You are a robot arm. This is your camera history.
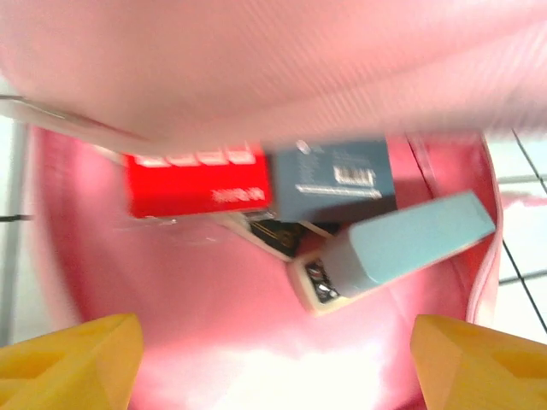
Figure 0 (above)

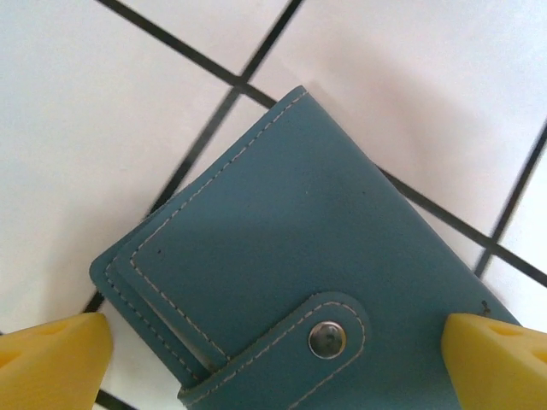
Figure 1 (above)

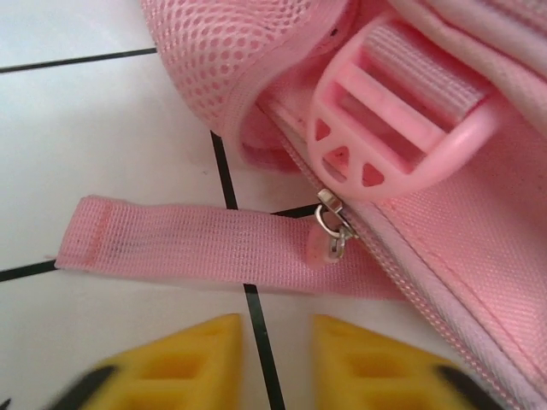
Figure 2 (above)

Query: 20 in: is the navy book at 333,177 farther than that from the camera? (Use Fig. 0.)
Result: no
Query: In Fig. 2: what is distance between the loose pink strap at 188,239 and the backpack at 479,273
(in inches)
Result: 3.3 in
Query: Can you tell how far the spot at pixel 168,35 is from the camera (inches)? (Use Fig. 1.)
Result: 4.2 in
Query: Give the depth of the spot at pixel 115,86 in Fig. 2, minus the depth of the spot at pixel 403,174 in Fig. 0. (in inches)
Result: -5.6 in
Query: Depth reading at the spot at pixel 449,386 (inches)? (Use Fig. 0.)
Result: 3.0 in
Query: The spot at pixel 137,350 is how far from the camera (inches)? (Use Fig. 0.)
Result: 3.7 in
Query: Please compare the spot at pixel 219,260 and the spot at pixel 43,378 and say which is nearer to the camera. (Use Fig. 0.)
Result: the spot at pixel 43,378
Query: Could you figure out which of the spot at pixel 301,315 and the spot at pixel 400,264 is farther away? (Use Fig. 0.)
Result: the spot at pixel 301,315
